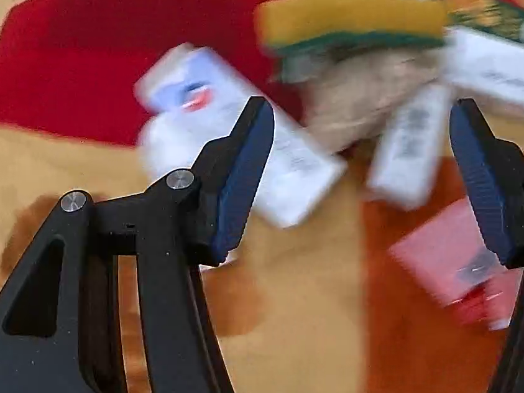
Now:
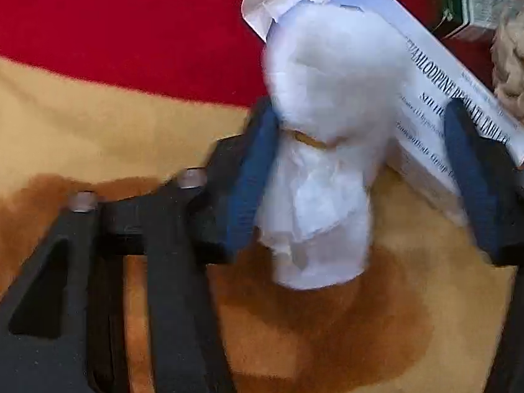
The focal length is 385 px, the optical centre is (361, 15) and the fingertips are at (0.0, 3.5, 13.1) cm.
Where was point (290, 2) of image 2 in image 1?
[164, 84]
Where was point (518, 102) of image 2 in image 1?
[325, 143]
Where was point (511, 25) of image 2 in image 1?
[323, 84]
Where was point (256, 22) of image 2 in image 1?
[155, 96]
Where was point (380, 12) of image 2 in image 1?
[224, 84]
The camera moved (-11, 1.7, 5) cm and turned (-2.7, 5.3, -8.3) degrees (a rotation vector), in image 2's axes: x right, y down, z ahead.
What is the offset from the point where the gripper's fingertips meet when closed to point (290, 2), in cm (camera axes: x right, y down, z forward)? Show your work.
In image 1: (164, 84)
Lens distortion: too large to triangulate
Depth ≈ 14.5 cm
Right of the camera = (x - centre x) · depth / focal length = (290 - 361) · 14.5 / 385 = -2.7 cm
Down from the camera = (y - centre y) · depth / focal length = (2 - 15) · 14.5 / 385 = -0.5 cm
From the fingertips = (right, down, depth) - fingertips = (-2.7, -0.5, 14.5) - (0.0, 3.5, 13.1) = (-2.7, -4.0, 1.4) cm
Is that point where the fingertips would close? no
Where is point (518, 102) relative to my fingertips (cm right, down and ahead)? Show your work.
In image 1: (325, 143)
Lens distortion: significant, but it mostly cancels in the depth
Without the rotation = (325, 143) rotated by (2.7, -5.3, 8.3) degrees = (273, 116)
Disparity in x = 273 - 518 = -245 px
Pixels from centre = 273 - 361 = -88 px
Depth = (focal length · move right - pixels from centre · move ahead) / disparity = (385 · (-11) - (-88) · 5) / (-245) = (-4235 - (-440)) / (-245) = -3795 / (-245) = 15.5 cm
Right of the camera ≈ 6.8 cm
Down from the camera ≈ 3.8 cm
From the fingertips = (right, down, depth) - fingertips = (6.8, 3.8, 15.5) - (0.0, 3.5, 13.1) = (6.8, 0.3, 2.4) cm
Is that point where the fingertips would close? no
